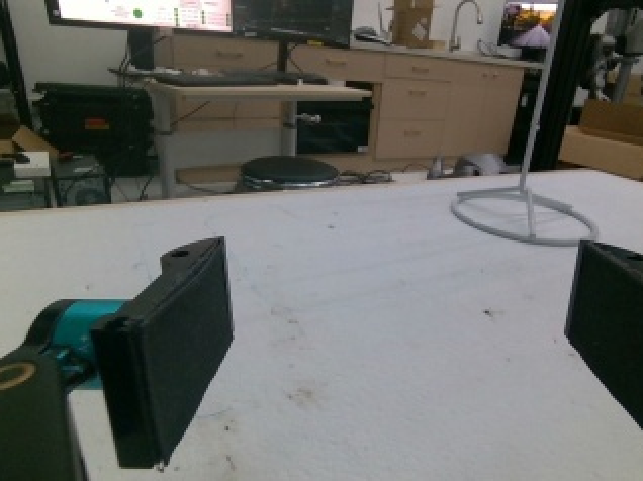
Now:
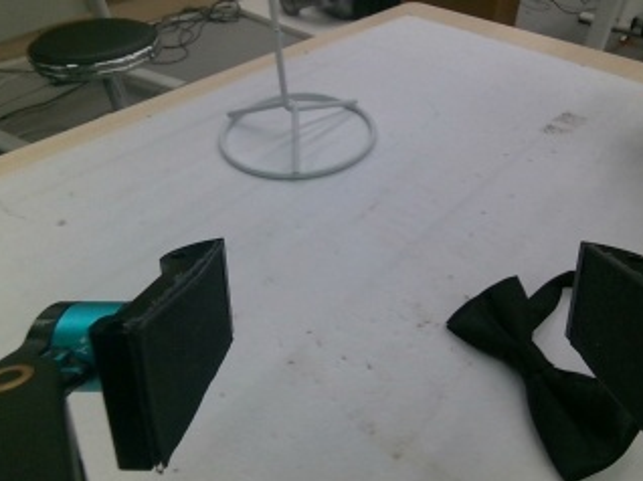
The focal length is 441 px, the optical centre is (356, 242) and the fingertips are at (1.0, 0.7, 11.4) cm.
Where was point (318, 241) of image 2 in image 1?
[568, 283]
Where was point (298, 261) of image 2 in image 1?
[552, 291]
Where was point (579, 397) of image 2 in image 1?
out of view
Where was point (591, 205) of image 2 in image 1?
out of view
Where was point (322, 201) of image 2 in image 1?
[561, 260]
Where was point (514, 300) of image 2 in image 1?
out of view
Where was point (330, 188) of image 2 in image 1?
[566, 254]
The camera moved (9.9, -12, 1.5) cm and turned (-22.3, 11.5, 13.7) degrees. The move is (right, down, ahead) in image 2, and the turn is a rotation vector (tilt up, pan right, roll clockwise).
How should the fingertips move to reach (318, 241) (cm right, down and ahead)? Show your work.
Match in image 1: (568, 283)
Lens distortion: small
Without the rotation = (568, 283) rotated by (22.3, -11.5, -13.7) degrees = (459, 70)
Shift in y = 70 - 241 = -171 px
Pixels from centre = 70 - 242 = -172 px
Depth = (focal length * move down - pixels from centre * move ahead) / shift = (441 * (-12) - (-172) * 1.5) / (-171) = (-5292 - (-258)) / (-171) = -5034 / (-171) = 29.4 cm
Right of the camera = (x - centre x) * depth / focal length = (318 - 356) * 29.4 / 441 = -2.5 cm
Down from the camera = (y - centre y) * depth / focal length = (241 - 242) * 29.4 / 441 = -0.1 cm
Offset = (right, down, depth) - fingertips = (-2.5, -0.1, 29.4) - (1.0, 0.7, 11.4) = (-3.5, -0.8, 18.0) cm
Between the fingers? no
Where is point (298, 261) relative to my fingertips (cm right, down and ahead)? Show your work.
Match in image 1: (552, 291)
Lens distortion: small
Without the rotation = (552, 291) rotated by (22.3, -11.5, -13.7) degrees = (446, 82)
Shift in y = 82 - 261 = -179 px
Pixels from centre = 82 - 242 = -160 px
Depth = (focal length * move down - pixels from centre * move ahead) / shift = (441 * (-12) - (-160) * 1.5) / (-179) = (-5292 - (-240)) / (-179) = -5052 / (-179) = 28.2 cm
Right of the camera = (x - centre x) * depth / focal length = (298 - 356) * 28.2 / 441 = -3.7 cm
Down from the camera = (y - centre y) * depth / focal length = (261 - 242) * 28.2 / 441 = 1.2 cm
Offset = (right, down, depth) - fingertips = (-3.7, 1.2, 28.2) - (1.0, 0.7, 11.4) = (-4.7, 0.5, 16.8) cm
Between the fingers? no
